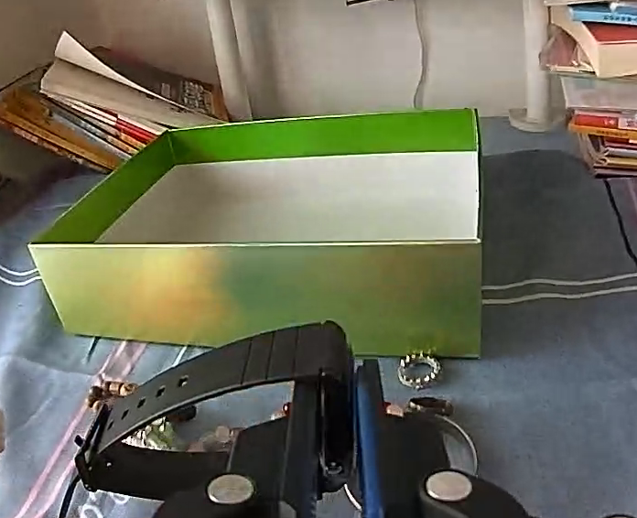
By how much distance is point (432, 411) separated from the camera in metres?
0.255

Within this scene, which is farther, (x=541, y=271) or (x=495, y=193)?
(x=495, y=193)

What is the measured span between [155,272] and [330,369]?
8.42 inches

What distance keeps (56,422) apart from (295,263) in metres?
0.168

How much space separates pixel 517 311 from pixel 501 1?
41.5 centimetres

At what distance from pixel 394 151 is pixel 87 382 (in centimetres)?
29.0

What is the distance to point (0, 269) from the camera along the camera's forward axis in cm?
45.9

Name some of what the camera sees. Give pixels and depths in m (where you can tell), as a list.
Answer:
- black watch [221, 381]
- perforated strap [127, 418]: 0.129 m

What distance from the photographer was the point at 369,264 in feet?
0.887

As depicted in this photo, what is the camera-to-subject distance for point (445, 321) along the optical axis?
0.279 metres

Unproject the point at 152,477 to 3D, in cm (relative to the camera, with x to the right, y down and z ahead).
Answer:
(-4.3, 5.6, 13.3)

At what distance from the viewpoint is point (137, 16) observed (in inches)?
26.22

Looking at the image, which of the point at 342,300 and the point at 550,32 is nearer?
the point at 342,300

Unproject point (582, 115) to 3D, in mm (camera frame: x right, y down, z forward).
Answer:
(230, -124, 443)

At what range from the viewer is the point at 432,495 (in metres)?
0.072

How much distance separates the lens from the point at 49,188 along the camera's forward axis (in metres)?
0.616

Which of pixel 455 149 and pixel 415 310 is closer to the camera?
pixel 415 310

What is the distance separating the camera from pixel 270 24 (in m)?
0.644
